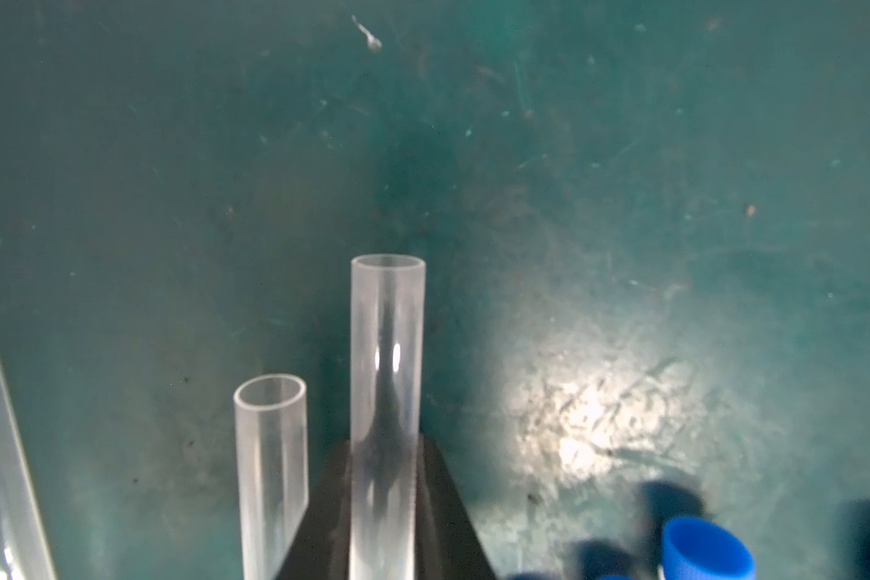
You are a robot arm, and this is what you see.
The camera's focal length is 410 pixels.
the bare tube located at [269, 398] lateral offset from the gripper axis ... 25 millimeters to the left
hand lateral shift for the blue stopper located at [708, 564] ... 65 millimeters to the right
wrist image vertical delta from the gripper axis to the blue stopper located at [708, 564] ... 3 millimeters down
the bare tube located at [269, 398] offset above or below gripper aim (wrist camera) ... 18 millimeters up
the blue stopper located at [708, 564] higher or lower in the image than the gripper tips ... lower
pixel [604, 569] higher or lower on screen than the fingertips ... lower
